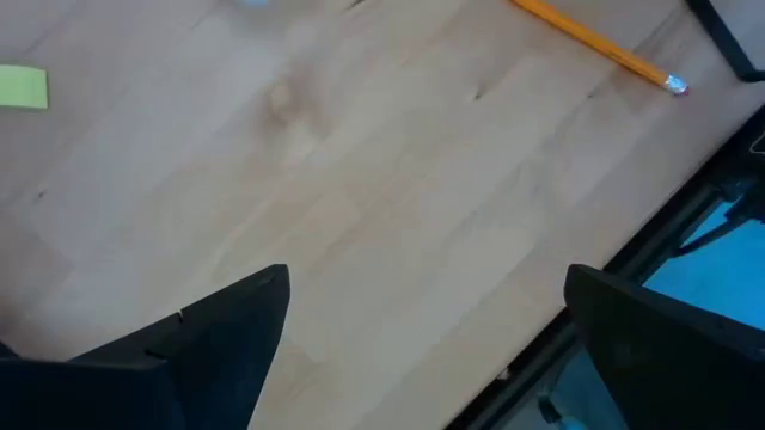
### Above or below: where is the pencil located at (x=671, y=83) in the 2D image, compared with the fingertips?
Above.

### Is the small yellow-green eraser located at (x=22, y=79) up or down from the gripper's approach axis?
Up.

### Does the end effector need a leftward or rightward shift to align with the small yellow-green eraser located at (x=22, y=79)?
Left.

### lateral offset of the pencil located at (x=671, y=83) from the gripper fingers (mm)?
179 mm to the right.

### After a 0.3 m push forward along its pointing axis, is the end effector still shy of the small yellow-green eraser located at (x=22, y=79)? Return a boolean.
False

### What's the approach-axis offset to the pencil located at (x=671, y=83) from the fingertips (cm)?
Approximately 17 cm.

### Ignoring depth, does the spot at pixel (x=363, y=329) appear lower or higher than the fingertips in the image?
Lower.

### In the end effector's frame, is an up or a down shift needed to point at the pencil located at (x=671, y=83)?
Up.

